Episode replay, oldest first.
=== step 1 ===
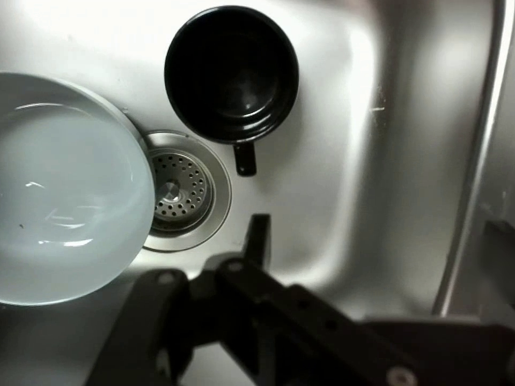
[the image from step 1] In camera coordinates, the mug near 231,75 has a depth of 29 cm.
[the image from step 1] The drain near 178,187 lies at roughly 38 cm from the camera.
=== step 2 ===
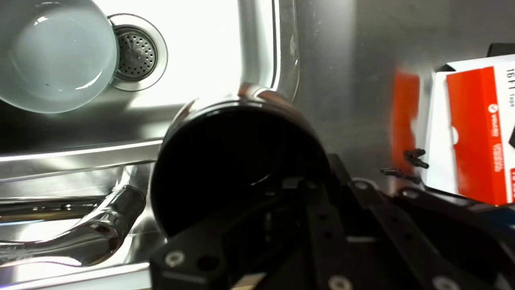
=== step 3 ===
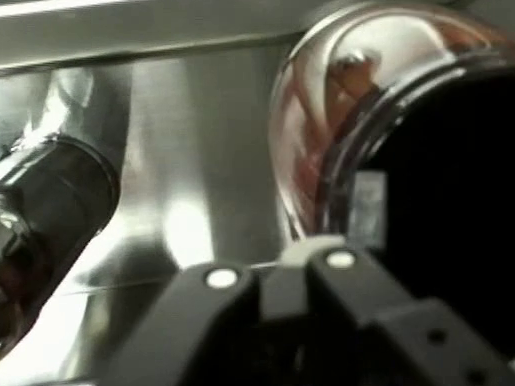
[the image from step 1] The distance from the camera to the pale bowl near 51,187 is 37 cm.
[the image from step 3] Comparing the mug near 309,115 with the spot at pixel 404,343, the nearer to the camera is the spot at pixel 404,343.
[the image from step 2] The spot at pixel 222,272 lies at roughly 9 cm from the camera.
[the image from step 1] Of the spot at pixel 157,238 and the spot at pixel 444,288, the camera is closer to the spot at pixel 444,288.
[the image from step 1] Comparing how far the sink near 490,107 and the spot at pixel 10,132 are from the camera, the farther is the spot at pixel 10,132.
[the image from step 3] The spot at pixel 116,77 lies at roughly 30 cm from the camera.
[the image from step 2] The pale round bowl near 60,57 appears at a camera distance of 45 cm.
